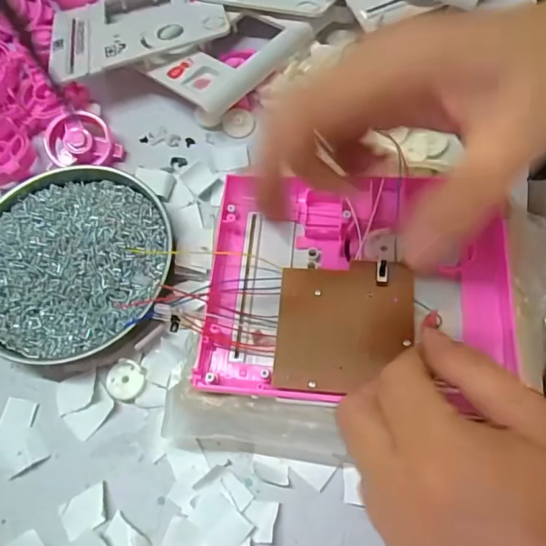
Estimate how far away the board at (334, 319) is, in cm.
25.3
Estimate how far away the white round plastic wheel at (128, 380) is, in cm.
28.3
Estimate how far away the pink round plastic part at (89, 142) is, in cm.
35.2
